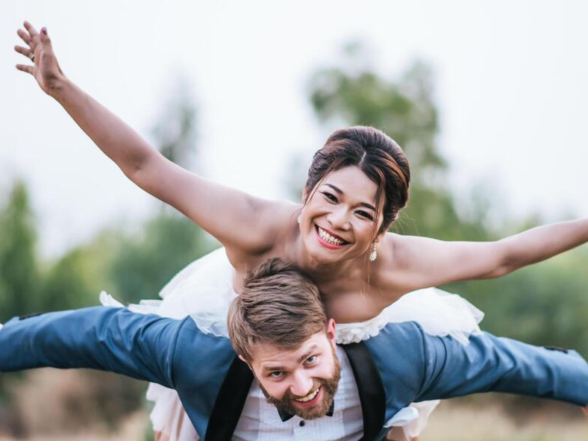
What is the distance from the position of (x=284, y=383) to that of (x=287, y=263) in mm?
501

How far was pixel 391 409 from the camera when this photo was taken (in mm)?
3404

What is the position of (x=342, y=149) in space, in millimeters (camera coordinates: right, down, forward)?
(196, -289, 3481)

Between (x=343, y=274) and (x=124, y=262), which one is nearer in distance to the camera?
(x=343, y=274)

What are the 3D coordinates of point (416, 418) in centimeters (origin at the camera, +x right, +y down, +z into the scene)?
(54, 88, 381)

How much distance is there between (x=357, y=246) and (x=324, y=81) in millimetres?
13384

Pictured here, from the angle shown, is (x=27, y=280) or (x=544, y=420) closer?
(x=27, y=280)

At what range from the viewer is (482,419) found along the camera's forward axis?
14.9 meters

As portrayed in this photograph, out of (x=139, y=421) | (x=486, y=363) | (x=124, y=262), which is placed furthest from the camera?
(x=124, y=262)

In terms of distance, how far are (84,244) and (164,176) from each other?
41.5 feet

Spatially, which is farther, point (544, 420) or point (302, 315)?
point (544, 420)

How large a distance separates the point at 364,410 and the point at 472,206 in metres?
14.4

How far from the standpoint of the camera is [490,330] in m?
18.6

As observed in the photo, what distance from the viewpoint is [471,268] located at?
11.9 feet

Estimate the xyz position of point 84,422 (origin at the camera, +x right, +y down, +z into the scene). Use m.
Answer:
(-3.69, 3.56, 15.05)

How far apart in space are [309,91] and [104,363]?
13.5 metres

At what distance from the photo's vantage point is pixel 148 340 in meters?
3.30

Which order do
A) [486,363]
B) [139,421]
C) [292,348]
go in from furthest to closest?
[139,421] → [486,363] → [292,348]

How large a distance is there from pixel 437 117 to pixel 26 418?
9222 mm

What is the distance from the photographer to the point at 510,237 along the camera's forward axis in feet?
12.1

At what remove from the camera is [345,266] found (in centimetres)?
350

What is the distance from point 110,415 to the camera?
1518 cm

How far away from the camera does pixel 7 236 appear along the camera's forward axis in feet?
48.7
